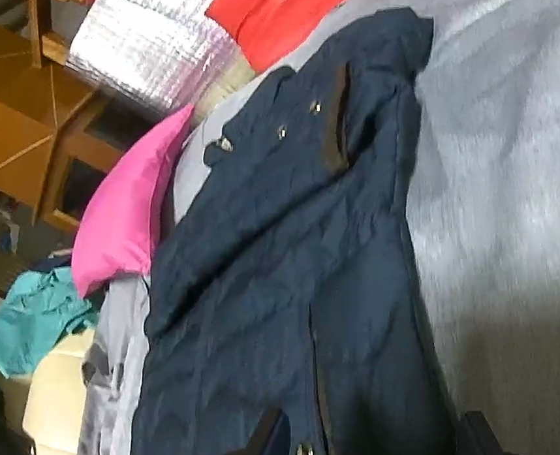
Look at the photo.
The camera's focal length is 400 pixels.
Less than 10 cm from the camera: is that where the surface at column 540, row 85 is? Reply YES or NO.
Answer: NO
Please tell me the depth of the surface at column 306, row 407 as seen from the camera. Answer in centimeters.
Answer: 19.6
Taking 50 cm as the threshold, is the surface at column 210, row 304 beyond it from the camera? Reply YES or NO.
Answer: NO
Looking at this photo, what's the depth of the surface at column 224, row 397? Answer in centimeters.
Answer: 26.9
